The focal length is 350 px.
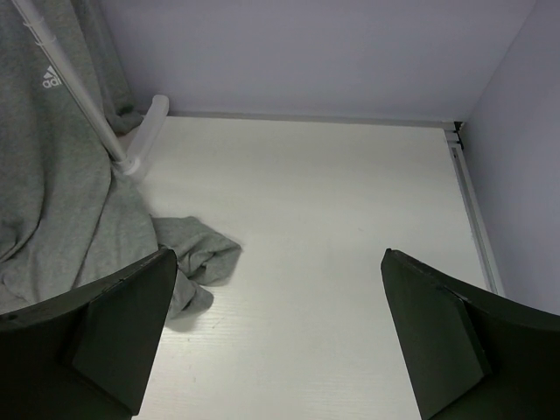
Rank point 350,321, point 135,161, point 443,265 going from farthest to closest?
point 135,161, point 443,265, point 350,321

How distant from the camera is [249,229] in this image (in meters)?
0.551

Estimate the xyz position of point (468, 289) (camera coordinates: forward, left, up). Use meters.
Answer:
(0.095, -0.053, -0.022)

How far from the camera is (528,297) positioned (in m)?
0.482

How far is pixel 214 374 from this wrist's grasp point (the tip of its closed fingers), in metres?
0.352

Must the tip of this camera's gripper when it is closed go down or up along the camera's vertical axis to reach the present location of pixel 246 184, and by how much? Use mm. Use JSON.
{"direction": "up", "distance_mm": 63}

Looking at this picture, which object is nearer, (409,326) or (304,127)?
(409,326)

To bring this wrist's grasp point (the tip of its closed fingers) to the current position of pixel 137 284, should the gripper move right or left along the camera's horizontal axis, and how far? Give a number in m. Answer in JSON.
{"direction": "left", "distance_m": 0.045}

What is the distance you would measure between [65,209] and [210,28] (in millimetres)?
377

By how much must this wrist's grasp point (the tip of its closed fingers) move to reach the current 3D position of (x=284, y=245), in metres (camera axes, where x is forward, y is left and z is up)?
(0.386, -0.012, -0.036)

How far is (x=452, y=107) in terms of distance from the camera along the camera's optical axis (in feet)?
2.186

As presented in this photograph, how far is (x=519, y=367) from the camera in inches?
2.47

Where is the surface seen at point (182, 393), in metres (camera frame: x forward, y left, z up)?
(0.423, 0.117, -0.229)

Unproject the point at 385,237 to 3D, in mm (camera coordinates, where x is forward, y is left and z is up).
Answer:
(542, -171, -46)

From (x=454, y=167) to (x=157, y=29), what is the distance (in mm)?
575

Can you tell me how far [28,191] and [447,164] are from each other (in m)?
0.699

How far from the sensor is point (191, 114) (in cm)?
71.7

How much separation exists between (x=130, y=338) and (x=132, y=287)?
0.051ft

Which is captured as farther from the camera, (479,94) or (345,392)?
(479,94)

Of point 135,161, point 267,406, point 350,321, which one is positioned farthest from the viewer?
point 135,161

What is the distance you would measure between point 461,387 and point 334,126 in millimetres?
634

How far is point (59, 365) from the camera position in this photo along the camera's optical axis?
0.238ft

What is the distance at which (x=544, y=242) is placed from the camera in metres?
0.457

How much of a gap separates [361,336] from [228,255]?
219 mm

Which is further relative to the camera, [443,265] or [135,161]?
[135,161]

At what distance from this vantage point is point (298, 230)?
21.63 inches

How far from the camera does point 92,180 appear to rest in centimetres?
54.5
